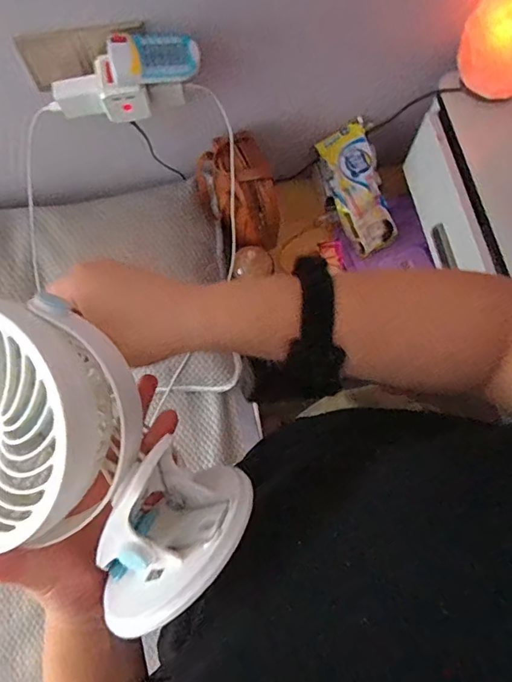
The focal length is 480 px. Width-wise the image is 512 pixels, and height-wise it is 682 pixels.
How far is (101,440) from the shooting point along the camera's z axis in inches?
10.36

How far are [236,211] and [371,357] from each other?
55.0 centimetres

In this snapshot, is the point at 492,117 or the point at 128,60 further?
the point at 492,117

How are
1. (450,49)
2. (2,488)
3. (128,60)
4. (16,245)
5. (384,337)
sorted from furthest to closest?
1. (16,245)
2. (450,49)
3. (128,60)
4. (384,337)
5. (2,488)

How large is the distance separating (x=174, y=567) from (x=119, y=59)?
62.7cm

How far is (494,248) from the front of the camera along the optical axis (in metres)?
0.694

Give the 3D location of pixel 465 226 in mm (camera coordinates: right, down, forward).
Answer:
(316, -173, 728)

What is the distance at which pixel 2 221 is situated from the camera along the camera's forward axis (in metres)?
0.867

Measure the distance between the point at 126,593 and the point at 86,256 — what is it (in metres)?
0.675

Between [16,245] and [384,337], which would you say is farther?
[16,245]

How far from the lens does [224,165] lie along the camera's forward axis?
0.804 metres

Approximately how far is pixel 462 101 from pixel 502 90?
63 millimetres

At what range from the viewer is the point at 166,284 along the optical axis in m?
0.293

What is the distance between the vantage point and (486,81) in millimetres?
712

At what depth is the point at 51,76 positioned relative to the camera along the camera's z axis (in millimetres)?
681

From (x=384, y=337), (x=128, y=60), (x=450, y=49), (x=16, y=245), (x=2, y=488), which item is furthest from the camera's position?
(x=16, y=245)

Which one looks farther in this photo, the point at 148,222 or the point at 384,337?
the point at 148,222

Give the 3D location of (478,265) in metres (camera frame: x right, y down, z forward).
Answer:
(0.326, -0.111, 0.707)

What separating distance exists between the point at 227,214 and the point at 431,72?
406 mm

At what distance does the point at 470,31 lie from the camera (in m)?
0.687

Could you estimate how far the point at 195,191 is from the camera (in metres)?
0.879

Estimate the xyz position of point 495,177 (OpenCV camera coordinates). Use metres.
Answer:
(0.385, -0.264, 0.777)

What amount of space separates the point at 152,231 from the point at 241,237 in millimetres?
157
